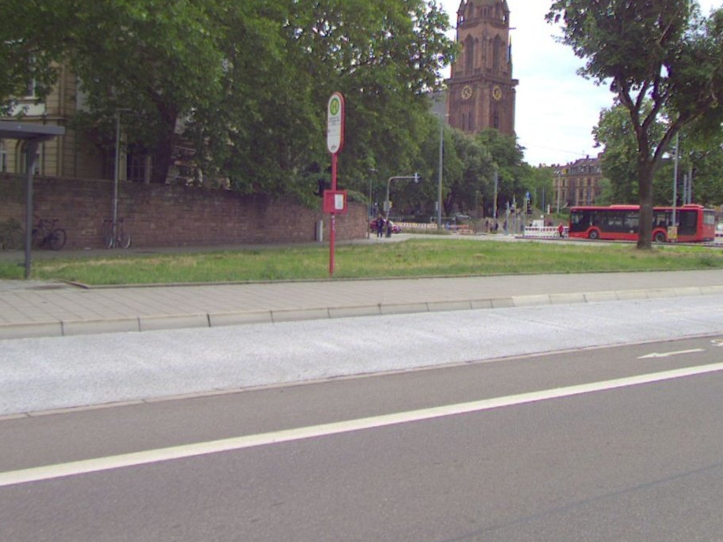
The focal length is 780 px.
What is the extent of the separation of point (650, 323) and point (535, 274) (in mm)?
5600

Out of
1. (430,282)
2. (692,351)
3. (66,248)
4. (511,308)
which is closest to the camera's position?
(692,351)

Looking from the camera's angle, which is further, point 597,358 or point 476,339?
point 476,339

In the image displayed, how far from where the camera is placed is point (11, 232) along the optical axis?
2236 centimetres

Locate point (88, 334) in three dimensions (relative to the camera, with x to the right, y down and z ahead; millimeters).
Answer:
(-3392, 765, 9535)

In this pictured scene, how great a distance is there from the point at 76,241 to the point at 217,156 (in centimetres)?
711

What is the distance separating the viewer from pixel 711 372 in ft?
28.9

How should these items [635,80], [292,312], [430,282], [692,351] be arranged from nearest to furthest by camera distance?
[692,351]
[292,312]
[430,282]
[635,80]

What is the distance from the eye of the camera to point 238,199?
1337 inches

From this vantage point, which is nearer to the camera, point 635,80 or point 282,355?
point 282,355

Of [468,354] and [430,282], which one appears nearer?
[468,354]

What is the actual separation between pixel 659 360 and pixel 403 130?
2918 cm

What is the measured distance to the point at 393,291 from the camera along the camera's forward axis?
13942 millimetres

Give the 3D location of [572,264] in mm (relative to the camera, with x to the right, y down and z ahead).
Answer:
(5322, -171, 20338)

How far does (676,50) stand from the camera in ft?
95.4

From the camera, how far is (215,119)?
1109 inches

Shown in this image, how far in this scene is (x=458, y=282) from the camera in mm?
15887

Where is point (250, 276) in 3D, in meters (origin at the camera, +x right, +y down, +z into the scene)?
(-2.12, 0.10, 14.81)

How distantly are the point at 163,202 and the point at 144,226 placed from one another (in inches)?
54.8

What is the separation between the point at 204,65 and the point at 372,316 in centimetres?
1174

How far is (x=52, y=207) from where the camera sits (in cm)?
2413

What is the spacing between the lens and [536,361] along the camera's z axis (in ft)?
30.6

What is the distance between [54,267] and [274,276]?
5.58 metres
